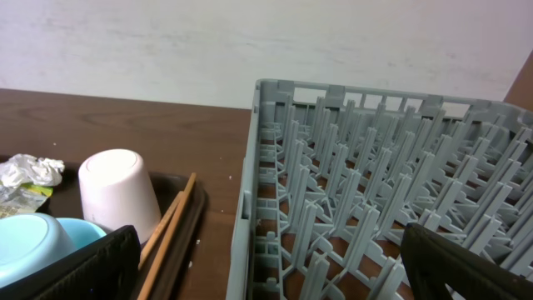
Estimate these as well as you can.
If you cut the photo vertically between the cup and the white tissue, would the white tissue be on the right-hand piece?
(A) no
(B) yes
-> A
To put the cup on the opposite side of the white tissue in the camera's view, should it be moved left or right?
(A) right
(B) left
-> B
